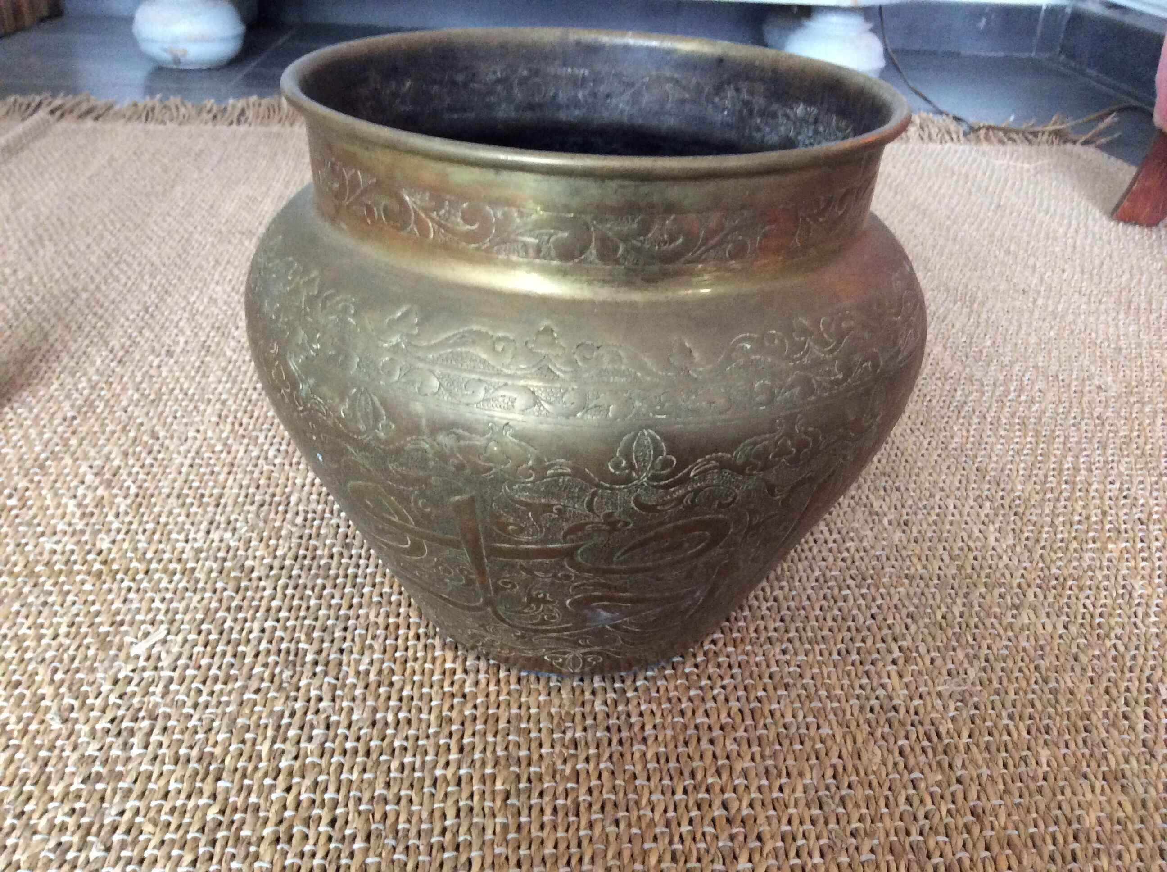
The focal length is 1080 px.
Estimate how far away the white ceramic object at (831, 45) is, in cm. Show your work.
Edge pixels: (763, 24), (885, 60)
Real size ~ 17.1 cm
Apparent size = sqrt((885 - 763)**2 + (60 - 24)**2) = 127 px
Depth = focal length * real size / apparent size = 1080 * 17.1 / 127 = 145.4 cm
